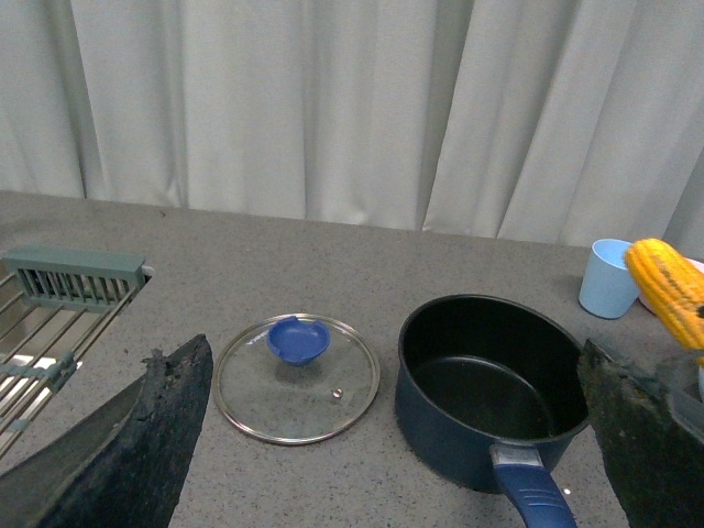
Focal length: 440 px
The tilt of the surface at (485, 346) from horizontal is 88 deg.
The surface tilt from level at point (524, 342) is 88 deg.
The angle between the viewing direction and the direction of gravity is 57 deg.
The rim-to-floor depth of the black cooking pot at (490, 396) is 8.0 centimeters.
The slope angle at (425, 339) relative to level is 85 deg.
